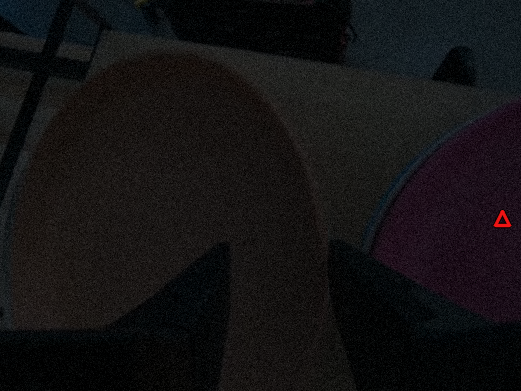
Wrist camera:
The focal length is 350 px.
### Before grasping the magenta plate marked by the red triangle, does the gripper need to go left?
No

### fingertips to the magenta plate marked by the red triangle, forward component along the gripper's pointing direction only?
About 46 millimeters

